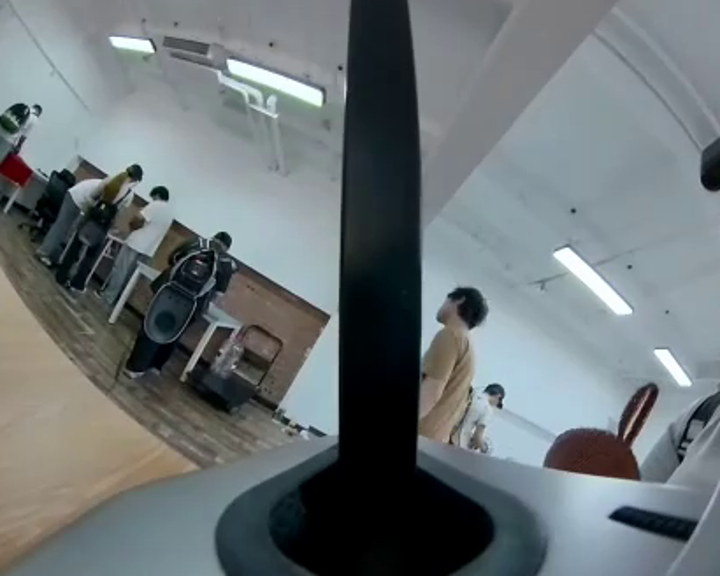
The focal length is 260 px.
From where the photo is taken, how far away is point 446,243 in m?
3.67

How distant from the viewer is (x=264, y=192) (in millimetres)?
3700

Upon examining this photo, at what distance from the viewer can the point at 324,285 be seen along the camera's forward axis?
3523 millimetres

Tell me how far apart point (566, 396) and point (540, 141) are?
12.533ft

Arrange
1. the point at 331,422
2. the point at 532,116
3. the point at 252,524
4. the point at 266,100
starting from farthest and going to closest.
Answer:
1. the point at 331,422
2. the point at 266,100
3. the point at 532,116
4. the point at 252,524

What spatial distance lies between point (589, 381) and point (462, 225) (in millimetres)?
3473

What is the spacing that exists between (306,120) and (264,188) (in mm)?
1152

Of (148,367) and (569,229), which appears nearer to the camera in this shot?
(148,367)

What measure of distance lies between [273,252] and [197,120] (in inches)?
115.40

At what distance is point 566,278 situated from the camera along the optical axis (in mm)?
3224

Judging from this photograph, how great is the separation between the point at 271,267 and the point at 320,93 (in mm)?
2174

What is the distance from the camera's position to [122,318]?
2838 millimetres

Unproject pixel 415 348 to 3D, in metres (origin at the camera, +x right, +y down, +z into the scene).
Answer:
(0.018, 0.020, 0.084)

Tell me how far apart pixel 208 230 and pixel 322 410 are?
9.628ft

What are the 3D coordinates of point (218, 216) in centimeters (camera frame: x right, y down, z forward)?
(-203.2, -104.2, 356.2)

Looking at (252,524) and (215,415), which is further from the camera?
(215,415)

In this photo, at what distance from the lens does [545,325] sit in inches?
141.80

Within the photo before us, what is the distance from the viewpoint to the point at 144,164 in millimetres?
3602

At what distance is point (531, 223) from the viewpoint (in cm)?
294.3

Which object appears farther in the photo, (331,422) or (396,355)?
(331,422)

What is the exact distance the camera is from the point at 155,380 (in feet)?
7.02

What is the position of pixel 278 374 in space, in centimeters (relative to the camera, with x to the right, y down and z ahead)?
(-109.3, 114.7, 334.6)

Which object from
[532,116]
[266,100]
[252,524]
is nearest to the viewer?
[252,524]
